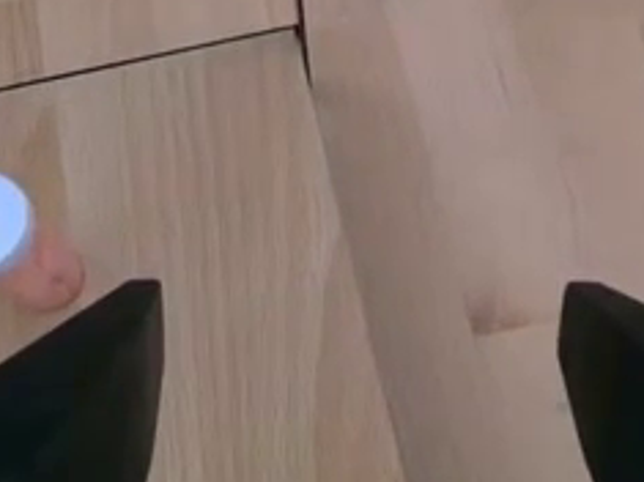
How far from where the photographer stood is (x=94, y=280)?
0.918 ft

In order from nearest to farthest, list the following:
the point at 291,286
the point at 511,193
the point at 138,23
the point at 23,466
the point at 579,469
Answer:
the point at 23,466
the point at 291,286
the point at 579,469
the point at 511,193
the point at 138,23

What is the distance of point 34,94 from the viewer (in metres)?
0.297

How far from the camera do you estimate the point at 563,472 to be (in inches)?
11.98

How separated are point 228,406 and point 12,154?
11.1 cm

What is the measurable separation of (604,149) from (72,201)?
0.194m

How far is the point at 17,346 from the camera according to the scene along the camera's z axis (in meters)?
0.274

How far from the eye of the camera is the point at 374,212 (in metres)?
0.330

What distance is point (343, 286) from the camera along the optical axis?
0.278 m

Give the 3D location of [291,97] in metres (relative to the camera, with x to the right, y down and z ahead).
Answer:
(-0.010, -0.048, 0.294)

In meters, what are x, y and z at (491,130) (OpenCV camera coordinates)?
(0.064, -0.043, 0.338)

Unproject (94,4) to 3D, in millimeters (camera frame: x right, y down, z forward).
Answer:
(-94, -98, 358)

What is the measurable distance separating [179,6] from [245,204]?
4.51 inches

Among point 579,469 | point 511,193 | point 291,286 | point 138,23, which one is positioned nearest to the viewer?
point 291,286

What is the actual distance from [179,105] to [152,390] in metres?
0.210

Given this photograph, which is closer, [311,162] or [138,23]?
[311,162]

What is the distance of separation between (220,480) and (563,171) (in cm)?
16.8

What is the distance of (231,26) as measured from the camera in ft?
1.158

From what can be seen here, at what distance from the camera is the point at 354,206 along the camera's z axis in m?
0.331

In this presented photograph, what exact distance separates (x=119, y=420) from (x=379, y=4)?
0.295 m

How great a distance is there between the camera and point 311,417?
0.267 meters

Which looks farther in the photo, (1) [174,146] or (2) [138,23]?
(2) [138,23]
